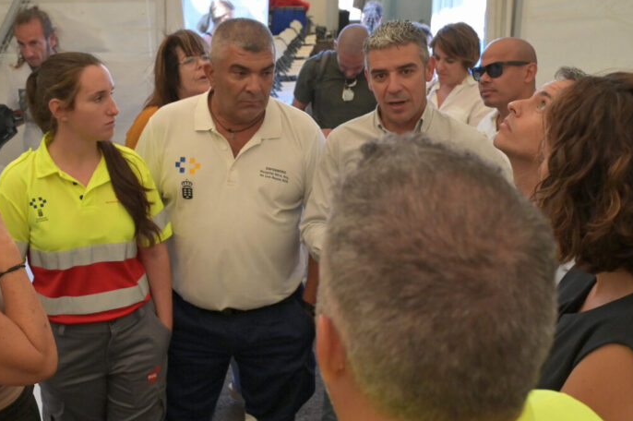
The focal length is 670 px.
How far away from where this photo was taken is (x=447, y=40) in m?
3.90

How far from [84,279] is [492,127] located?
216cm

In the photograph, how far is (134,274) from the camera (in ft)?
7.12

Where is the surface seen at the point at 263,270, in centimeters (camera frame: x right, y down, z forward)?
(-19, 21, 233)

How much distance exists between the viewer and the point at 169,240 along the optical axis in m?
2.39

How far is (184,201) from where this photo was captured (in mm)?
2325

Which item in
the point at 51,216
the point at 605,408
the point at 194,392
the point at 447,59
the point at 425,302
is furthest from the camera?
the point at 447,59

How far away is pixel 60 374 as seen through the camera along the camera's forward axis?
210 cm

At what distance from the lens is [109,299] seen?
2.10 meters

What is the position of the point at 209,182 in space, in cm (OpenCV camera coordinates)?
(-37, -10, 231)

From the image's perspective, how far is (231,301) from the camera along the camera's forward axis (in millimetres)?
2317

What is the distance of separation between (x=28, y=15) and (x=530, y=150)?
339 cm

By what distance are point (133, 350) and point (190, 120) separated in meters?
0.82

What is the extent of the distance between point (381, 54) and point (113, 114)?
0.93m

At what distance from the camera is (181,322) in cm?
239

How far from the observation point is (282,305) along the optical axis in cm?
244

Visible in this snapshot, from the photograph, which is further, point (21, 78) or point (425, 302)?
point (21, 78)

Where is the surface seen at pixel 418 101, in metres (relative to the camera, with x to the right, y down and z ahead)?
(0.35, -0.37, 2.36)

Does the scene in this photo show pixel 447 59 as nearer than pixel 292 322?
No

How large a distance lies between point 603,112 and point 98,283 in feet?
5.01

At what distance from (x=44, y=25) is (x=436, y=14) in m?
3.58

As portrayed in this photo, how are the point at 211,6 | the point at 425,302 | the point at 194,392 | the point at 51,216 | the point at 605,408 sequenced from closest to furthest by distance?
the point at 425,302 → the point at 605,408 → the point at 51,216 → the point at 194,392 → the point at 211,6

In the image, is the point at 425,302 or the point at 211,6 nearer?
the point at 425,302
